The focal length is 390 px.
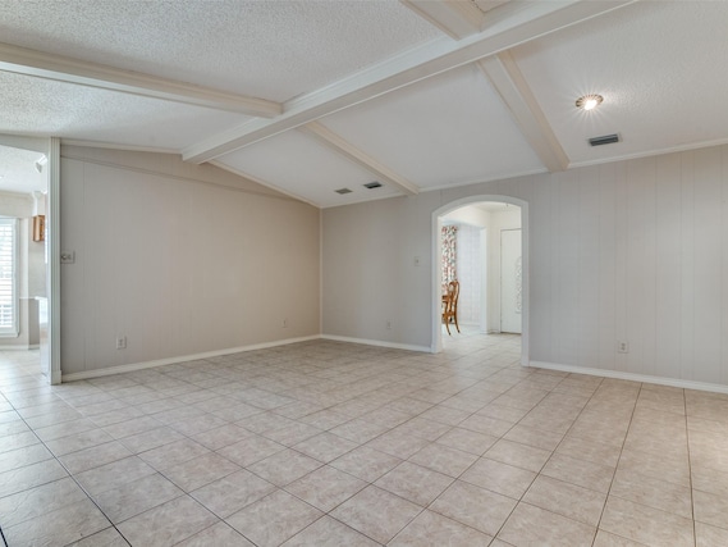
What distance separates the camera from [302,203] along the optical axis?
6.86m

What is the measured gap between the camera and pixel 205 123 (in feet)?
13.6

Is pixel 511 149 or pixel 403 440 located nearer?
pixel 403 440

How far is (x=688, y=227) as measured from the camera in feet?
12.9

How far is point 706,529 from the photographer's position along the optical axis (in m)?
1.75

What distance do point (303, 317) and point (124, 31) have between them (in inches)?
197

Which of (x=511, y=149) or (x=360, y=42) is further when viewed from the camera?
(x=511, y=149)

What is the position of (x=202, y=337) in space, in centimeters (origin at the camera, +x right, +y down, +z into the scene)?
(-227, 90, 545)

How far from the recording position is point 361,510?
6.30 feet

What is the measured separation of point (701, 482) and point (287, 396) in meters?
3.06

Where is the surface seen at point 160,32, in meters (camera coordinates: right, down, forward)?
(-1.30, -1.53, 2.47)

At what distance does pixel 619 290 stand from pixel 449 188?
2.51 meters

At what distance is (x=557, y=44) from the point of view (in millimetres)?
2595

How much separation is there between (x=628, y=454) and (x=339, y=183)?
474cm

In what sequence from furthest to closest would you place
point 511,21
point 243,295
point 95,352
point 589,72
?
1. point 243,295
2. point 95,352
3. point 589,72
4. point 511,21

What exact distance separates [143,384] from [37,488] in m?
2.07

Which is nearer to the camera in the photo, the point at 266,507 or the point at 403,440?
the point at 266,507

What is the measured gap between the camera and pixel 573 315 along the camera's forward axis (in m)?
4.60

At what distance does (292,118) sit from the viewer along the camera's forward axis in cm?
375

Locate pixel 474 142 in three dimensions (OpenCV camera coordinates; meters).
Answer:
(1.21, -1.44, 4.23)

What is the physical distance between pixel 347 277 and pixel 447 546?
531cm

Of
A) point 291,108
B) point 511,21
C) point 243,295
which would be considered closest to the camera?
point 511,21

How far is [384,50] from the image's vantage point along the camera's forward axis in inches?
110
